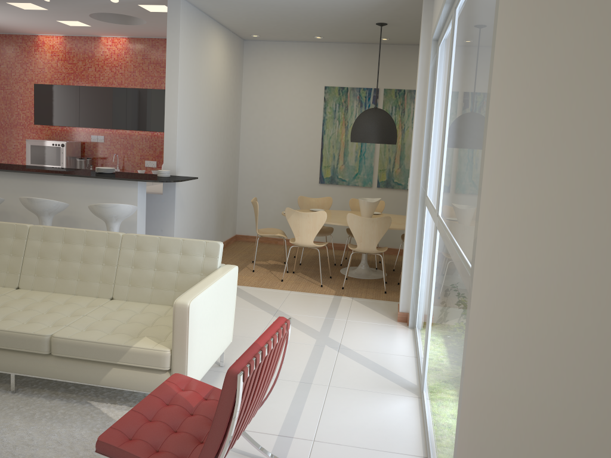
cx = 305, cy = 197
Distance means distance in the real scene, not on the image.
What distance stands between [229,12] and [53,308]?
4.21 metres

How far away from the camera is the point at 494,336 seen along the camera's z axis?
119cm

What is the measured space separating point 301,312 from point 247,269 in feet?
5.68

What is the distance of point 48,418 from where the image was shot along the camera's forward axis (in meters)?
3.09

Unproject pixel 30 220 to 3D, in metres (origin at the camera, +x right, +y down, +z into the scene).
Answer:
(-2.98, 0.25, 5.72)

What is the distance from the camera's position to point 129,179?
536 cm

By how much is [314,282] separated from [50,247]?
3172 mm

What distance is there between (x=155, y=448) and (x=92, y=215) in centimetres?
377

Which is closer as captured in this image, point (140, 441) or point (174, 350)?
point (140, 441)

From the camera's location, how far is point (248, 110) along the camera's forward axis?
8368mm

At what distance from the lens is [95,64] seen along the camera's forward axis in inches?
343

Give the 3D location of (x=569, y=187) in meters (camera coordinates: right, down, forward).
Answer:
(0.38, -0.01, 0.76)

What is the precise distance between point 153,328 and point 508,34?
2889 millimetres

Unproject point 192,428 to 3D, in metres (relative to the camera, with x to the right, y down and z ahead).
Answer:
(-0.53, 1.08, 2.47)

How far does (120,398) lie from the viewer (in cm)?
337

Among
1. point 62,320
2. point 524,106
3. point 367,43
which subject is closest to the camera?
point 524,106

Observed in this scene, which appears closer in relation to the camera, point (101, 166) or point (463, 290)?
point (463, 290)

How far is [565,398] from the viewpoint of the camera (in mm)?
710

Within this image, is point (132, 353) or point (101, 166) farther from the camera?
point (101, 166)

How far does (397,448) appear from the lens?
3004mm

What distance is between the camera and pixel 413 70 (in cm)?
789

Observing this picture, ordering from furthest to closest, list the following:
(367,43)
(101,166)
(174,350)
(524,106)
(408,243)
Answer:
(101,166) > (367,43) > (408,243) > (174,350) > (524,106)

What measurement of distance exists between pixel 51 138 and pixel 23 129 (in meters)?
0.53
